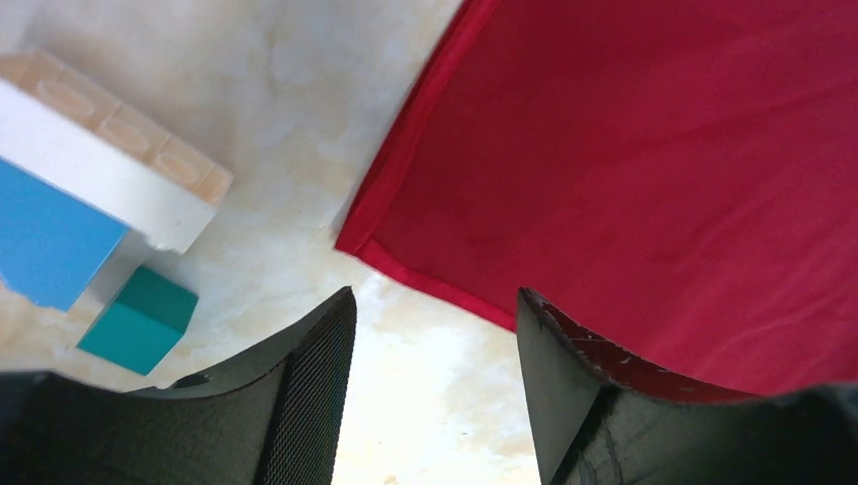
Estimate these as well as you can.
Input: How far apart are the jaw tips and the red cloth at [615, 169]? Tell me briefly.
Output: roughly 105 mm
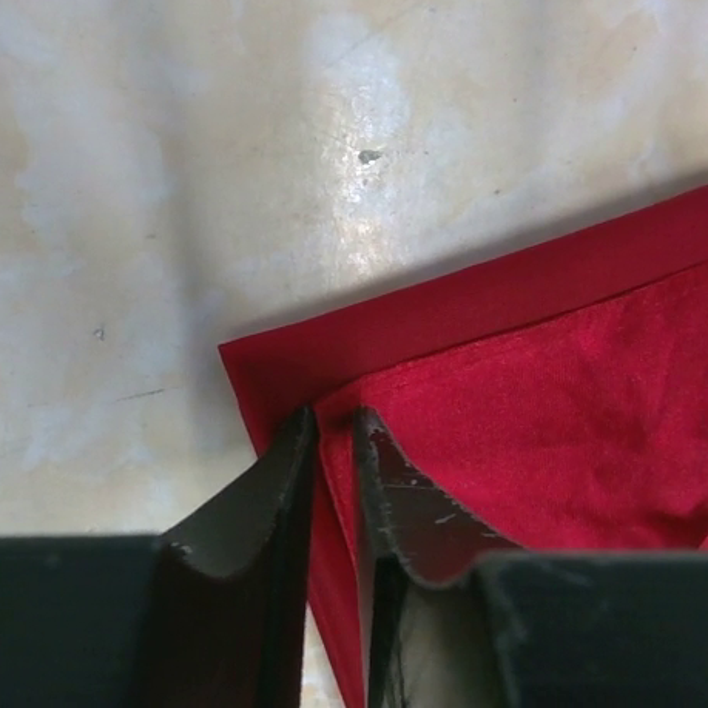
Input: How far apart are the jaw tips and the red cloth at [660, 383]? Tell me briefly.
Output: roughly 99 mm
